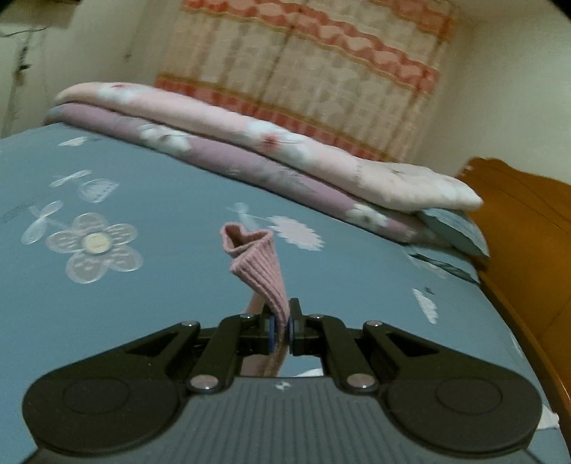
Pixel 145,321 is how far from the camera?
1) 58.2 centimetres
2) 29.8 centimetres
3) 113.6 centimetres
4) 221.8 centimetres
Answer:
2)
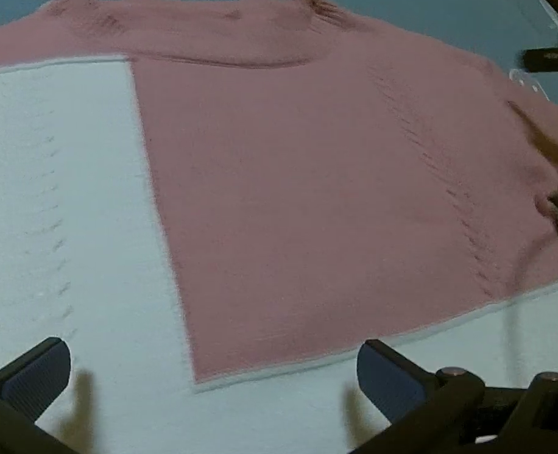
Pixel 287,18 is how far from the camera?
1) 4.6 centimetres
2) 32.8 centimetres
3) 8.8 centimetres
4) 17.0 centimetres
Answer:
2)
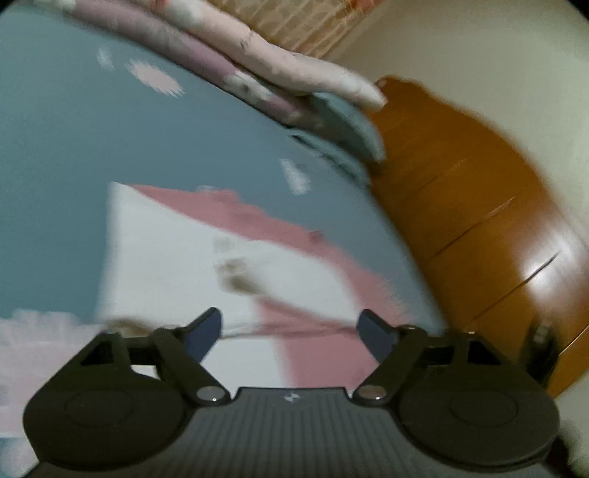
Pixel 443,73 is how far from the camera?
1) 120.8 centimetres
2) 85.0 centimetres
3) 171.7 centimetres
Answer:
1)
